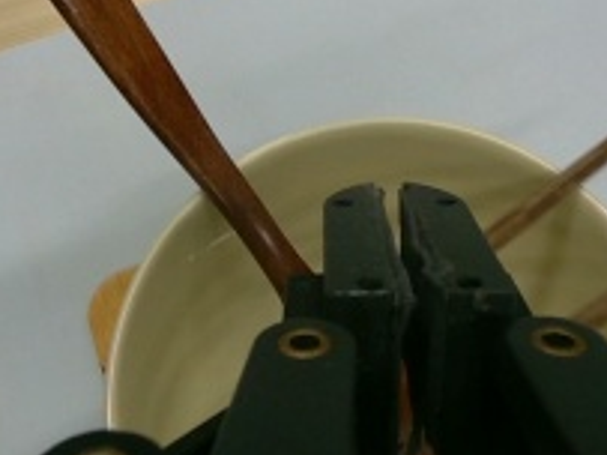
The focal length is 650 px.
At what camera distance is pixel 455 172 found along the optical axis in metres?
0.17

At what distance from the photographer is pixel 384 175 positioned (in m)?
0.17

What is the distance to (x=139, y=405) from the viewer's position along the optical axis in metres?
0.14

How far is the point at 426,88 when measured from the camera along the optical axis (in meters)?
0.25

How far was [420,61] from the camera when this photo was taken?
253mm

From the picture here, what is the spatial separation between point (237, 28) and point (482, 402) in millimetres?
220

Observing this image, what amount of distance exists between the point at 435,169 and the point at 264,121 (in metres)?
0.10

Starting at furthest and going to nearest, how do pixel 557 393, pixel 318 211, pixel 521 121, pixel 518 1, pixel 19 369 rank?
pixel 518 1 > pixel 521 121 > pixel 19 369 > pixel 318 211 > pixel 557 393

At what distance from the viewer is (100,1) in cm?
14.2

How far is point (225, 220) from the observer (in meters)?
0.16

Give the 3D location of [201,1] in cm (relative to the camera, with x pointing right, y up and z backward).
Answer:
(-4.3, 9.7, -27.4)

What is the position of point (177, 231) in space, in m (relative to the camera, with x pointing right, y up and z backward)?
(-0.029, -0.001, -0.152)

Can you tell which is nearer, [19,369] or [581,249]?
[581,249]

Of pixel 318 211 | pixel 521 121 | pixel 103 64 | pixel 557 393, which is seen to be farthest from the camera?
pixel 521 121

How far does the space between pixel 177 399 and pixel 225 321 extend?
0.02 m

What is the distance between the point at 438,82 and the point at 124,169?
4.87 inches

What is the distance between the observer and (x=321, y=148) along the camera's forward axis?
0.16m

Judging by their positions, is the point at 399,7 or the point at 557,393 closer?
the point at 557,393

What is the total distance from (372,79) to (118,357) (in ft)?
0.51

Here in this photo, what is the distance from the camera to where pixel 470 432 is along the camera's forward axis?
80mm

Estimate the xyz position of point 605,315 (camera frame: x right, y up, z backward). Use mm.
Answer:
(71, -21, -149)

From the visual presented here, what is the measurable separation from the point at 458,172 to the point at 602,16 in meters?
0.14

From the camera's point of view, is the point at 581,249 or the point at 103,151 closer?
the point at 581,249
